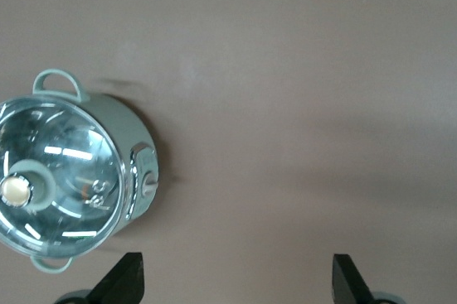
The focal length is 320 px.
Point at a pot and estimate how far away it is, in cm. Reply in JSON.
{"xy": [74, 158], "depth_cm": 52.6}
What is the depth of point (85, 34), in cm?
55.3
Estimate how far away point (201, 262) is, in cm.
60.8
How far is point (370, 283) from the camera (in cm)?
59.1
